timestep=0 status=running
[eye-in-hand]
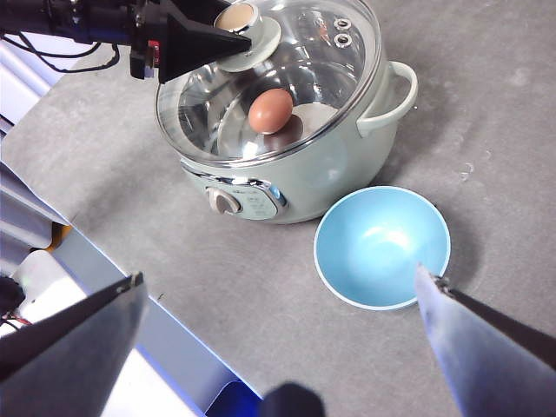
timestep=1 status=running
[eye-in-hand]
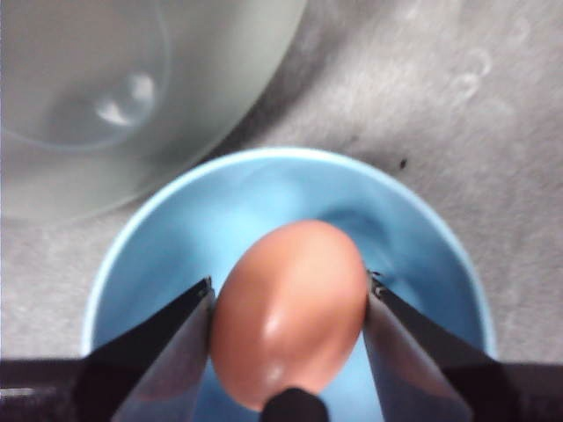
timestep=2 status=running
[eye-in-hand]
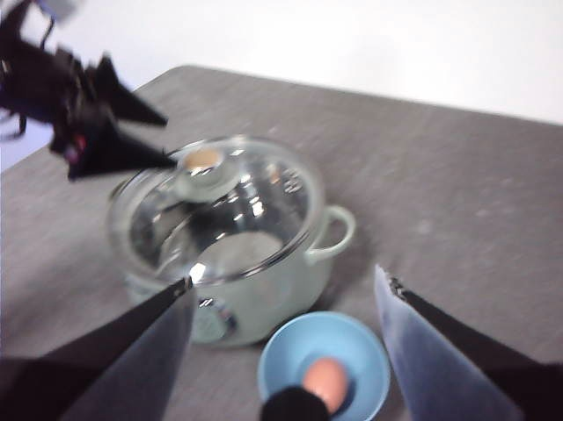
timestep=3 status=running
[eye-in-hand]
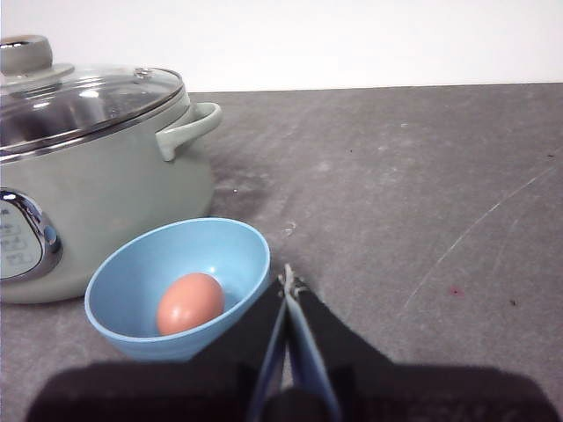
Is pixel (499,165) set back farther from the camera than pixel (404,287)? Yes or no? yes
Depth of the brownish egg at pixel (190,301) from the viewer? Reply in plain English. The depth is 0.262 metres.
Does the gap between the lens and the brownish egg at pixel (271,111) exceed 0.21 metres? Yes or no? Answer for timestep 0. yes
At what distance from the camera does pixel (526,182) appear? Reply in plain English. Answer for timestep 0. Close to 0.389 metres.
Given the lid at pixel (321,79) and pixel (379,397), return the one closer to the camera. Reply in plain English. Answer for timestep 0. Pixel (379,397) is closer.
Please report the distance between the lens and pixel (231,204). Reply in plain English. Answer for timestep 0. Approximately 0.387 metres.
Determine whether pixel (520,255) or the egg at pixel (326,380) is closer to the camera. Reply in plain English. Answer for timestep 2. The egg at pixel (326,380), it seems.
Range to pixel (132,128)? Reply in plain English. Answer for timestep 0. About 0.636 metres from the camera.
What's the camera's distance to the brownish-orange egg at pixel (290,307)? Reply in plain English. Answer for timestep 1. Around 0.104 metres.
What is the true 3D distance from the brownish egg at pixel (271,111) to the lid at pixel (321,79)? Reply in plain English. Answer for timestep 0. ~0.090 metres
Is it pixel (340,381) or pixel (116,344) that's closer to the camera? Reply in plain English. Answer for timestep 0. Pixel (116,344), I think.
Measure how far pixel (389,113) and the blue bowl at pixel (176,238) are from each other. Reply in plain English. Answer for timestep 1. Just about 0.107 metres.
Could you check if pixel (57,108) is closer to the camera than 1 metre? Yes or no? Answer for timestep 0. yes
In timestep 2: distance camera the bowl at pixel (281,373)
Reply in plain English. Looks like 0.403 metres.
